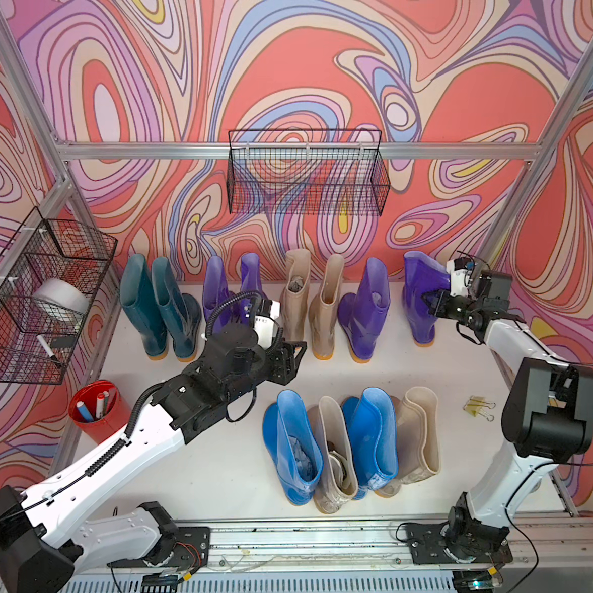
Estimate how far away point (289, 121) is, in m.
0.887
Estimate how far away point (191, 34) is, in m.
0.758
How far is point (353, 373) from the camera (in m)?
1.012
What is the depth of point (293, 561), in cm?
73.9
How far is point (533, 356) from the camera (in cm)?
53.9
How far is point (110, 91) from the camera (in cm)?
82.6
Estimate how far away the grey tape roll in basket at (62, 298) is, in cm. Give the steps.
True size ≈ 11.7 cm
Edges: (36, 289), (89, 307)
Apparent size = √((89 - 36)² + (307 - 289)²) = 56 px
Focal length ≈ 370 px
Depth = focal length × true size / apparent size = 370 × 11.7 / 56 = 77.3 cm
